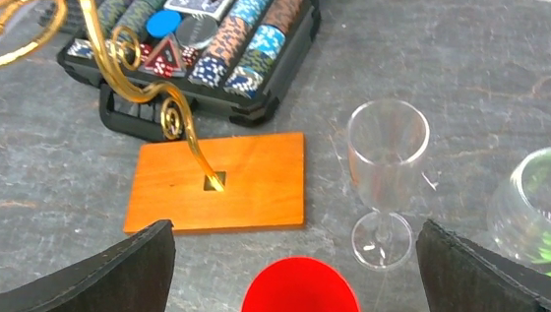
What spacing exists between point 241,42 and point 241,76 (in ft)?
0.212

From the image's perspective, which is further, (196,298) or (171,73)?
(171,73)

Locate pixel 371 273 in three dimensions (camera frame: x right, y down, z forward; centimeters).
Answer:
(10.1, 12.3, 43.6)

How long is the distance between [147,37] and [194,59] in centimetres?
9.3

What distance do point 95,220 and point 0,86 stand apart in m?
0.329

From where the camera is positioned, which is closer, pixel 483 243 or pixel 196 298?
pixel 483 243

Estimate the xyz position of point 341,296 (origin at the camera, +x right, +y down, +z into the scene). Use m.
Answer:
(0.044, 0.093, 0.274)

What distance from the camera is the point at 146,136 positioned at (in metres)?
0.574

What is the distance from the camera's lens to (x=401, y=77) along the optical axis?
0.558m

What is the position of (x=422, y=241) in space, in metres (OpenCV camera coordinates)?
(0.050, 0.029, 0.139)

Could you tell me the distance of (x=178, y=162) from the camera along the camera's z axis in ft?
1.745

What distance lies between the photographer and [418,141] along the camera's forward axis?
0.922 feet

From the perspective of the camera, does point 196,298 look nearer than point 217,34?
Yes

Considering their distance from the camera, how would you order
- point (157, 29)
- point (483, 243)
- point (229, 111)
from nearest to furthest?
point (483, 243) → point (229, 111) → point (157, 29)

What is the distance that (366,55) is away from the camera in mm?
588

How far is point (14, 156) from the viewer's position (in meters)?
0.619

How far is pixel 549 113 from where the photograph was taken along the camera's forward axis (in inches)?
19.26

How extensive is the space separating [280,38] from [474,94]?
25.4 centimetres

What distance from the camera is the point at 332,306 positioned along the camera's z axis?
10.99 inches

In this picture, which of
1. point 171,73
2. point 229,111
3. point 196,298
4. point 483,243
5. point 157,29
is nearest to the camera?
point 483,243

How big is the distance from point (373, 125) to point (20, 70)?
0.645 metres

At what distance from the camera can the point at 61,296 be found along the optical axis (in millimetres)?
82

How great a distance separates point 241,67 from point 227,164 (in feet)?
0.397
